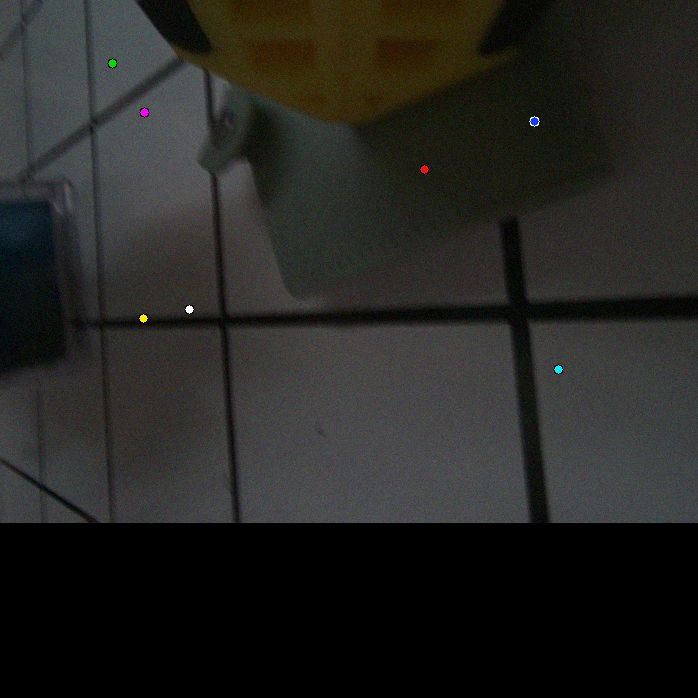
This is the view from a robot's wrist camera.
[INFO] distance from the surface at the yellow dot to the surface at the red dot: 0.151 m
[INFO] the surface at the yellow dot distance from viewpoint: 0.183 m
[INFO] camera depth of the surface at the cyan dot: 0.082 m
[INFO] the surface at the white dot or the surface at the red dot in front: the surface at the red dot
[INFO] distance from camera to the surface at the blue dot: 0.070 m
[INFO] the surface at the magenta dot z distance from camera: 0.182 m
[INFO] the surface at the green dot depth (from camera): 0.202 m
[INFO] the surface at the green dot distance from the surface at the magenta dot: 0.043 m
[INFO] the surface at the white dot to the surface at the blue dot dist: 0.135 m
